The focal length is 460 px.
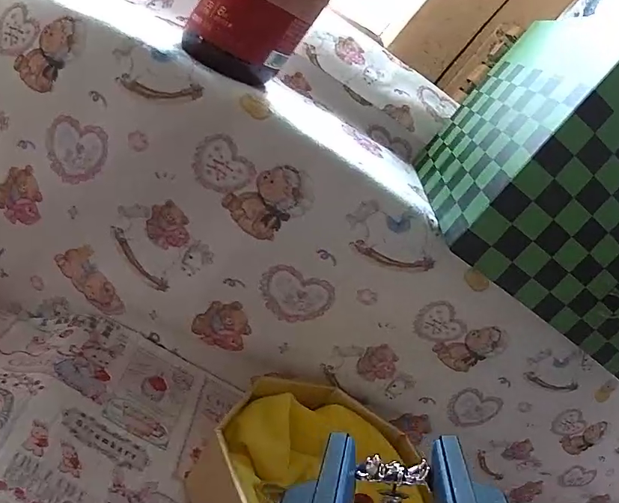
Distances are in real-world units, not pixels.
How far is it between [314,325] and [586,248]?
13.9cm

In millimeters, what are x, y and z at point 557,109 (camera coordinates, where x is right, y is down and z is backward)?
(99, -63, -165)

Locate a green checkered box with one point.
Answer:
[600, 225]

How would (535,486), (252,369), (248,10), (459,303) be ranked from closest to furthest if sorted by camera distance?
(248,10)
(459,303)
(252,369)
(535,486)

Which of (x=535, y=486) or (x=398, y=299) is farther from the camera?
(x=535, y=486)

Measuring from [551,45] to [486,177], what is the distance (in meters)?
0.095

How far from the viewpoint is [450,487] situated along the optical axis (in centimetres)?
8.7

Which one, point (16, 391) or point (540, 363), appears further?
point (540, 363)

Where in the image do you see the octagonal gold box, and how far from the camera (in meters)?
(211, 486), 0.165 meters

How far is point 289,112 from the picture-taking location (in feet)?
0.680

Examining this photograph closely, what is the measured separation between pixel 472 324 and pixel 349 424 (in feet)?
0.279

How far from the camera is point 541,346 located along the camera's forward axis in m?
0.231

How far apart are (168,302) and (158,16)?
0.170 meters

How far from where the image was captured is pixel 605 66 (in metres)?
0.148

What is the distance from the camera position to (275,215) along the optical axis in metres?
0.210

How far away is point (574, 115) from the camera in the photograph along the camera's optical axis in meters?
0.155

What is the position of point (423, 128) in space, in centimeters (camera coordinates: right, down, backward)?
(7.3, -8.4, -29.4)

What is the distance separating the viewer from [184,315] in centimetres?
23.5

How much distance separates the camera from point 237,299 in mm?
230

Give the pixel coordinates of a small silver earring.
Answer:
[392, 473]
